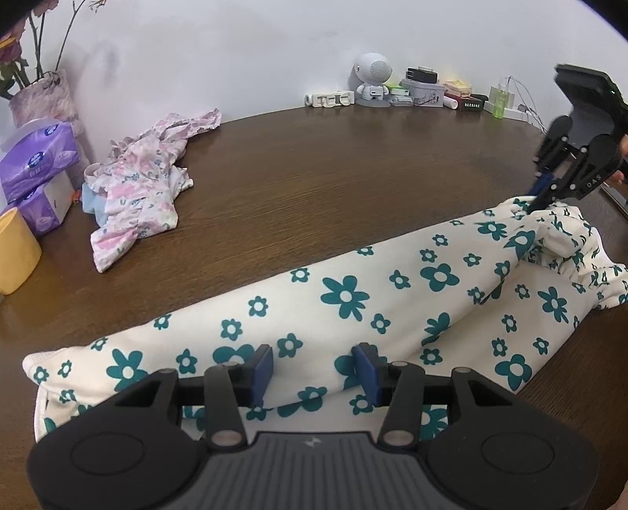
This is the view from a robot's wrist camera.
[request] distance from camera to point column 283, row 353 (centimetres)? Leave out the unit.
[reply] 15.2
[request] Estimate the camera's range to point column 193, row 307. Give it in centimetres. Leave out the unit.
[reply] 16.8
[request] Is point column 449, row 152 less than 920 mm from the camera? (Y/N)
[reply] Y
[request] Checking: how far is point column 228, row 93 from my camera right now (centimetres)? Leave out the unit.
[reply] 48.0
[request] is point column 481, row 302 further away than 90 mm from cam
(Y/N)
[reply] Y
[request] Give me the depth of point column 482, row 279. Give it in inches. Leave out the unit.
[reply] 7.0
